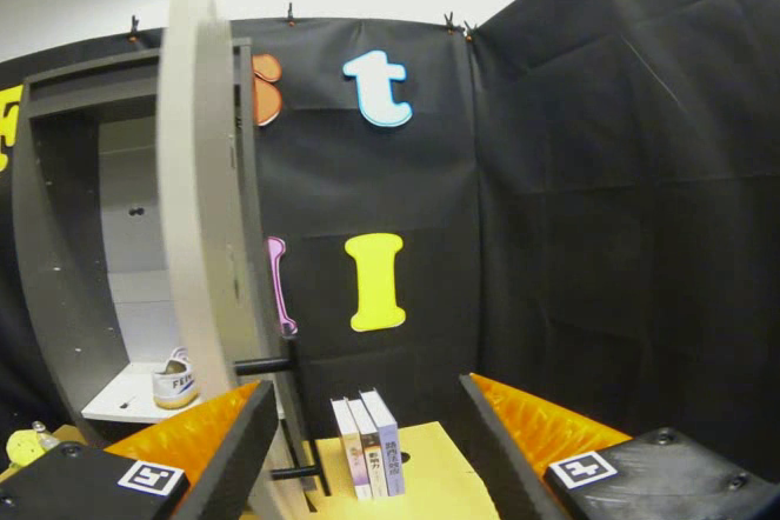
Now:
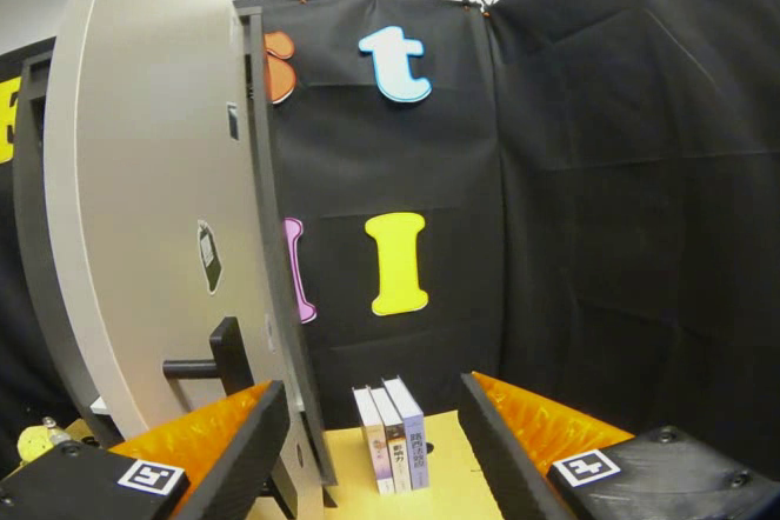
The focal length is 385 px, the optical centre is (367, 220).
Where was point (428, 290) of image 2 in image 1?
[406, 307]
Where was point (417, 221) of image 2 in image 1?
[395, 242]
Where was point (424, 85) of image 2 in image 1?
[405, 109]
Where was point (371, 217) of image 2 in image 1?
[351, 237]
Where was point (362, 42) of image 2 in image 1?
[347, 67]
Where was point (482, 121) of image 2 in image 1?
[461, 145]
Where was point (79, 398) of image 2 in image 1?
[71, 402]
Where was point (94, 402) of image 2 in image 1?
[87, 406]
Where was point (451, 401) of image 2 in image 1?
[428, 413]
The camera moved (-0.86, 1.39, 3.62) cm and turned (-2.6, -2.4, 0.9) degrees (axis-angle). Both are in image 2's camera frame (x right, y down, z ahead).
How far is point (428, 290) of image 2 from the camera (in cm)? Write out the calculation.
In image 1: (406, 307)
Lens distortion: too large to triangulate
Depth ≈ 100.2 cm
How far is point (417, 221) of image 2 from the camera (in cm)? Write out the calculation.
In image 1: (395, 242)
Lens distortion: small
With the camera's turn undone = (395, 242) rotated by (2.6, 2.4, -0.9) degrees = (411, 224)
Parallax in x = 411 - 417 = -6 px, too small to triangulate
Depth ≈ 98.3 cm
